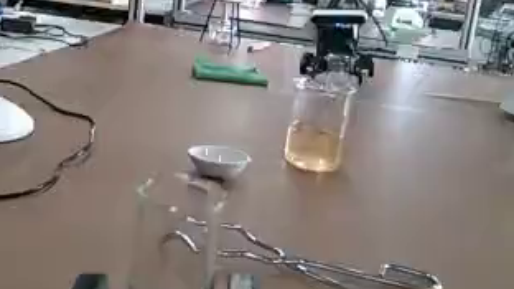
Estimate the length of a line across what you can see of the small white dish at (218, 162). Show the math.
True size ≈ 5.7 cm
Edges: (190, 157), (244, 166)
Apparent size = sqrt((244 - 190)^2 + (166 - 157)^2) = 55 px
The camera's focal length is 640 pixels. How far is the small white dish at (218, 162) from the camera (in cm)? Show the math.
Depth = focal length * true size / apparent size = 640 * 5.7 / 55 = 66.3 cm
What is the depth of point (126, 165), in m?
0.688
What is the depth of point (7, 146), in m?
0.702
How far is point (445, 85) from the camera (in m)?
1.541
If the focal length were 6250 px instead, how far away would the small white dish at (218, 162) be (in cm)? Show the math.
Depth = focal length * true size / apparent size = 6250 * 5.7 / 55 = 647.7 cm
